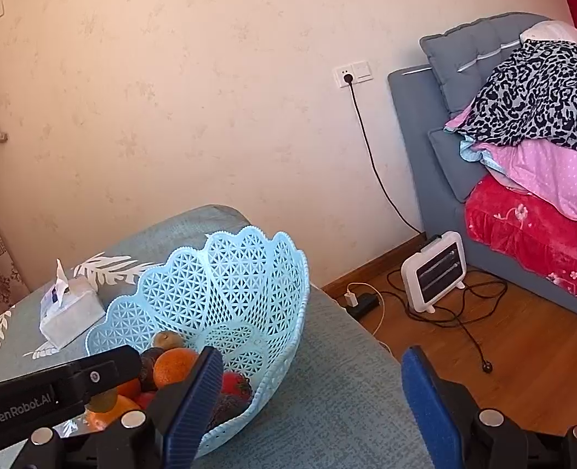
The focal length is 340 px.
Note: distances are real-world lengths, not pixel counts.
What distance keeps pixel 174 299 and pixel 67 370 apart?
21.2cm

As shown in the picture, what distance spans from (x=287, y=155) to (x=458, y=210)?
74.9 centimetres

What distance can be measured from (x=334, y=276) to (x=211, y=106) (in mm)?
893

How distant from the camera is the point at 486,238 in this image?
1175 millimetres

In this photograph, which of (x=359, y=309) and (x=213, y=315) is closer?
(x=213, y=315)

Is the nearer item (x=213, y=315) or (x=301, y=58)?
(x=213, y=315)

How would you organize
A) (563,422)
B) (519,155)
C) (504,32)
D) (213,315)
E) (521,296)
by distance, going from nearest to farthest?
(213,315), (563,422), (519,155), (521,296), (504,32)

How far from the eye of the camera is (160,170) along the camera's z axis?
3.735ft

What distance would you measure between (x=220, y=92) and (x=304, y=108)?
13.14 inches

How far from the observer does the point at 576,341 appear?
786 millimetres

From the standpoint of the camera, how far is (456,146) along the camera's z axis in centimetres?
119.8

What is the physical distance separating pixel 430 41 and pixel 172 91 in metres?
1.017

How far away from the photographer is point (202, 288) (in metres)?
0.302

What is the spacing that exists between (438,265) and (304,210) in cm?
57.8

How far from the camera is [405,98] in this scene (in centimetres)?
132.3

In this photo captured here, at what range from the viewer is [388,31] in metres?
1.297

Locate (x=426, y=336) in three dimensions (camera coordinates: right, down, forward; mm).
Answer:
(505, 370, 1128)

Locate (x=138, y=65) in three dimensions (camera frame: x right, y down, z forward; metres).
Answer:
(-0.540, -0.614, 1.017)

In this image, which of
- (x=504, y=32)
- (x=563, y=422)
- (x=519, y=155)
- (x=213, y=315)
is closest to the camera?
(x=213, y=315)

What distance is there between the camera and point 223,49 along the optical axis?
110.7cm

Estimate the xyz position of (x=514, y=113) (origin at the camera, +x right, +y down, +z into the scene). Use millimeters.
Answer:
(825, -478, 994)

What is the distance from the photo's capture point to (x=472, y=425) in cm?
6.4
